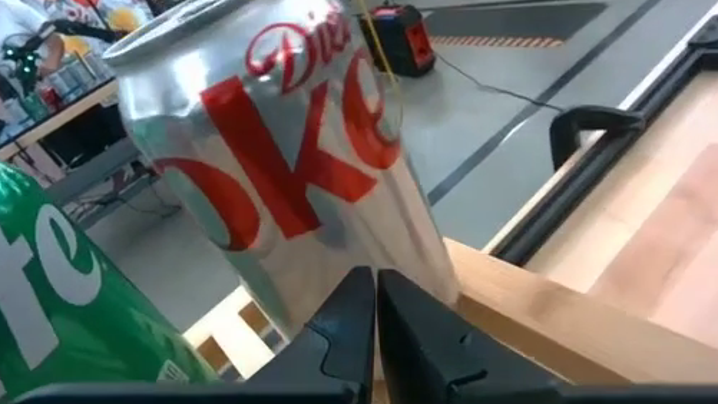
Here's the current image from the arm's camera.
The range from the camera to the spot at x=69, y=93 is 2.29m.
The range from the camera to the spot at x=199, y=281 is 2.06m.
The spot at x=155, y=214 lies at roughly 2.83m from the camera.
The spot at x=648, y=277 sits 0.34m from the camera.
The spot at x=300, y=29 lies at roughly 0.10m from the camera.
